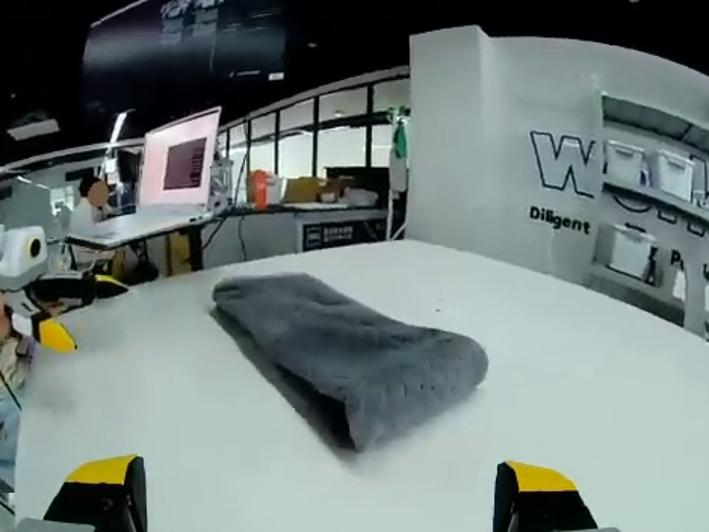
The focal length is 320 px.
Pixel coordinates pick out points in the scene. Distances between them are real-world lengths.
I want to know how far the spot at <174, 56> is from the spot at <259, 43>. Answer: roughly 1.16 m
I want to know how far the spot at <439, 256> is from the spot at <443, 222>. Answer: roughly 1.92 m
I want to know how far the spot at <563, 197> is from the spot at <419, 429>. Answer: roughly 2.43 m
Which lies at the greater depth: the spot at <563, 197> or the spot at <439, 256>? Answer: It would be the spot at <563, 197>.
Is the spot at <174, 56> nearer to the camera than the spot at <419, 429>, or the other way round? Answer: the spot at <419, 429>
